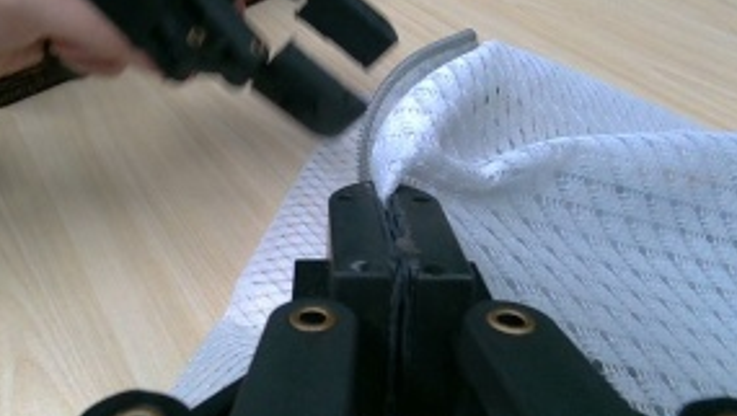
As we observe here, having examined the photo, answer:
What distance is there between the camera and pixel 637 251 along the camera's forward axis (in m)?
0.21

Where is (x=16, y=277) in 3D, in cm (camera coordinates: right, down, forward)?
(-16.6, 3.3, 25.2)

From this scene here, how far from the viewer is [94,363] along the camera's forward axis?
0.731ft

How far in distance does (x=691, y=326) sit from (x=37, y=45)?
0.26 meters

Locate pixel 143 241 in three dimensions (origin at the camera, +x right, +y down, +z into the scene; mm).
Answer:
(-108, 16, 263)

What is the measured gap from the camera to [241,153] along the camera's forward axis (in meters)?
0.30

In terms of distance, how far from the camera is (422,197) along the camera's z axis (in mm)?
112

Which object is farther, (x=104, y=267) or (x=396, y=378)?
(x=104, y=267)

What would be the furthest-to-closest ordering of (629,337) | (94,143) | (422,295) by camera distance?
(94,143), (629,337), (422,295)

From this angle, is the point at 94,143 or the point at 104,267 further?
the point at 94,143

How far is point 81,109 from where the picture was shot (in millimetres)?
332

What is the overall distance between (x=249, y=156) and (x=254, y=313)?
0.345ft

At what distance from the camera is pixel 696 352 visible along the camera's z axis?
20.2cm

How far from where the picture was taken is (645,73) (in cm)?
32.8

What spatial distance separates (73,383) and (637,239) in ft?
0.73

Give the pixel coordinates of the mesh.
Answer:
[655,226]

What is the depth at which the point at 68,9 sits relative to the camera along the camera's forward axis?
18.5 centimetres

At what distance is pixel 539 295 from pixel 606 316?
2.5cm
